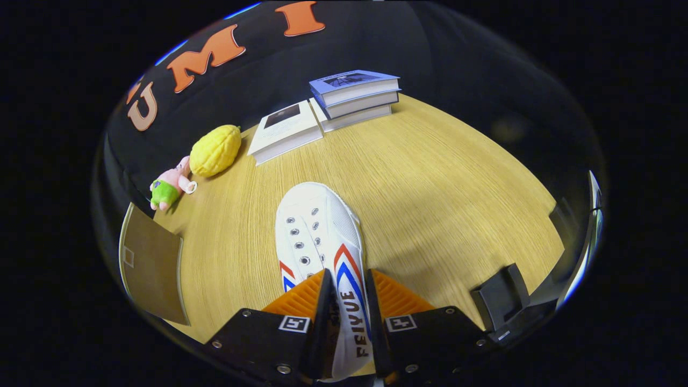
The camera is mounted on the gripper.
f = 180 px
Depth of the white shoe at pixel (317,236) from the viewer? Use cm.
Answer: 15.5 cm
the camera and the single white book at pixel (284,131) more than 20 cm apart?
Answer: Yes
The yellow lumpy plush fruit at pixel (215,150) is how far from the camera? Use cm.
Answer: 31.3 cm
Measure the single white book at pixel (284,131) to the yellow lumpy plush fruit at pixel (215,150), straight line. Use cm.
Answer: 18.3 cm
